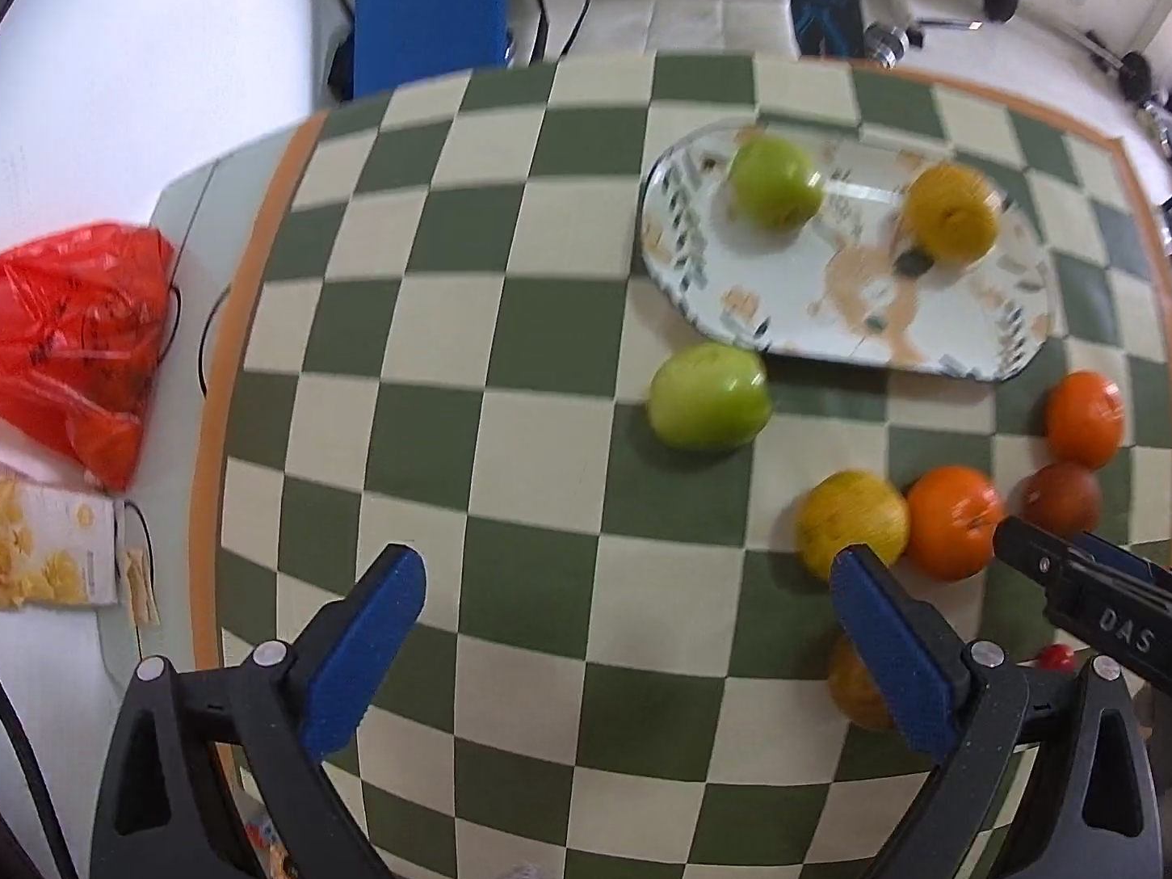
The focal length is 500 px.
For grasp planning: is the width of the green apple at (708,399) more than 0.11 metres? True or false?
False

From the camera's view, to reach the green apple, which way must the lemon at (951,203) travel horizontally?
Left

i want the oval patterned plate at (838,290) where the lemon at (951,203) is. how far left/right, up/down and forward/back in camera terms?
Right 0.056 metres, then up 0.046 metres, then back 0.053 metres

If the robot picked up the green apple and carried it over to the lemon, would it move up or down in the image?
Up

